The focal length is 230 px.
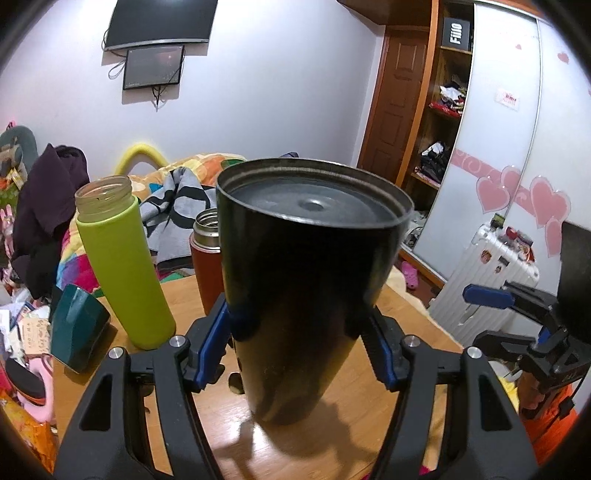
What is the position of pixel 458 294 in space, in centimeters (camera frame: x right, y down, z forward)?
(71.5, 24.5, 78.8)

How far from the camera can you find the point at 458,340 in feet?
2.584

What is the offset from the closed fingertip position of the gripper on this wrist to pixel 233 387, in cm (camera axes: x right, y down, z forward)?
(-6.1, 11.3, 5.3)

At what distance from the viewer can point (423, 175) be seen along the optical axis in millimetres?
1340

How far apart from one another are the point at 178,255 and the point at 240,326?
37.5 centimetres

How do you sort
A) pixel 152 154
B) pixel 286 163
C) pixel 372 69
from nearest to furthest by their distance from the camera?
pixel 286 163, pixel 152 154, pixel 372 69

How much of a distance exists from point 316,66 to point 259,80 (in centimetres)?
57.3

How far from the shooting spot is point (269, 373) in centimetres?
8.5

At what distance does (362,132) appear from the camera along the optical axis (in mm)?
2269

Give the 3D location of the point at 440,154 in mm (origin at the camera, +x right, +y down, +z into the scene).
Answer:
(1002, -585, 1257)

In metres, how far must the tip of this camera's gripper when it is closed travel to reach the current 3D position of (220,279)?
0.116

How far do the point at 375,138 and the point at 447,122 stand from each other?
1002 millimetres

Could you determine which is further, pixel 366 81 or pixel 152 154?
pixel 366 81

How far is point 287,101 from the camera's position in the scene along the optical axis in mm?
1667

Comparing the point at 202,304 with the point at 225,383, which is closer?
the point at 225,383

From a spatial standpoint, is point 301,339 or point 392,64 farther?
point 392,64

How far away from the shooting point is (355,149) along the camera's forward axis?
241.0 cm

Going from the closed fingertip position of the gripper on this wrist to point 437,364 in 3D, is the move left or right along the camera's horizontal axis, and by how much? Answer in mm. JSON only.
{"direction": "right", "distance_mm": 45}

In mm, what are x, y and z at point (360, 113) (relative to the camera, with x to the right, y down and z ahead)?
(716, -1378, 2164)

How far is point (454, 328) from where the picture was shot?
81.0 centimetres

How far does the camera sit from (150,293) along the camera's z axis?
17.9 cm

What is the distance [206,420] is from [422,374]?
19.9 centimetres

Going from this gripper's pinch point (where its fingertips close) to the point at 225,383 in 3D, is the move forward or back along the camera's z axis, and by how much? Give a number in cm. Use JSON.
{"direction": "forward", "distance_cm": 5.6}

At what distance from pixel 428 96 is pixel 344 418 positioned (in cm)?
159.4

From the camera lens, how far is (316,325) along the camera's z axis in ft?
0.207

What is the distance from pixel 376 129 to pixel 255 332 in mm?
2535

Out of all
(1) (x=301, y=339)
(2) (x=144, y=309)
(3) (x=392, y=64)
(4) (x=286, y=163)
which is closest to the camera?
(1) (x=301, y=339)
